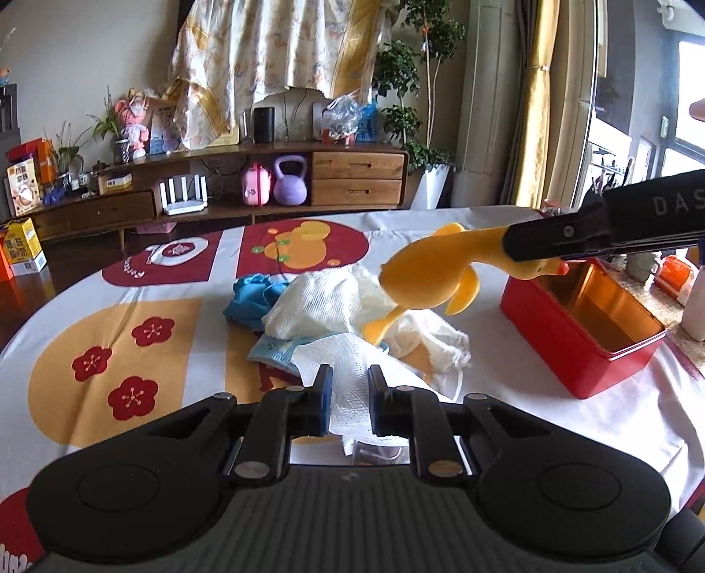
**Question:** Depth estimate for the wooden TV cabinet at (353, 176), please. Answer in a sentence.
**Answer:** I'd estimate 1.685 meters.

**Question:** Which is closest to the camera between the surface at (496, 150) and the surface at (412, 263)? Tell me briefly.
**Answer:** the surface at (412, 263)

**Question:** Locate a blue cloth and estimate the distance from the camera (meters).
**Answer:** (251, 295), 0.360 meters

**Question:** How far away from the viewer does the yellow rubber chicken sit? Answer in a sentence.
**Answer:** It's roughly 0.177 meters from the lens.

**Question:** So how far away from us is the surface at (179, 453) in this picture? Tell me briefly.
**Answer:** Somewhere near 0.059 meters.

